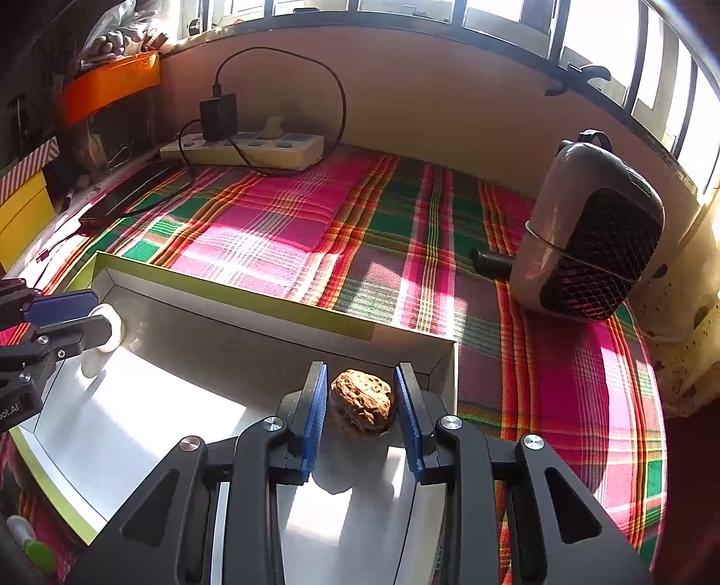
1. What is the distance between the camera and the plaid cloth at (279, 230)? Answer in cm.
~21.3 centimeters.
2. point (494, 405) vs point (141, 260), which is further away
Point (141, 260).
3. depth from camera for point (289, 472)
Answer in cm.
~6.3 centimeters.
